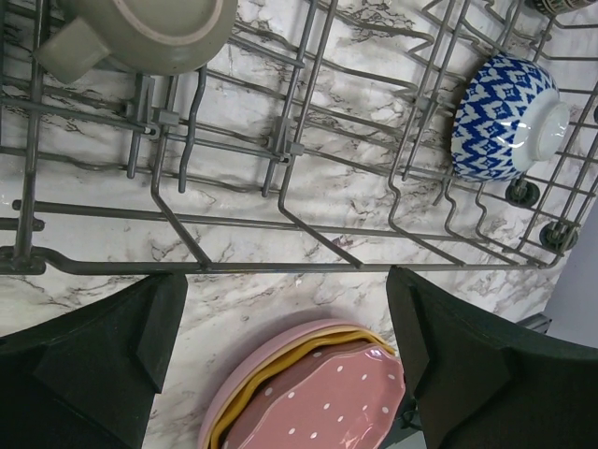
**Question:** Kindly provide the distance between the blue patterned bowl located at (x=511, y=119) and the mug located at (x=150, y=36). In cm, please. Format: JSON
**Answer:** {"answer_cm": 28.0}

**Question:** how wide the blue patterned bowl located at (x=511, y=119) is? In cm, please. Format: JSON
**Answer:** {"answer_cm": 9.5}

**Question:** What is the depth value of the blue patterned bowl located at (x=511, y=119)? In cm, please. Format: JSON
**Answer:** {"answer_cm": 29.6}

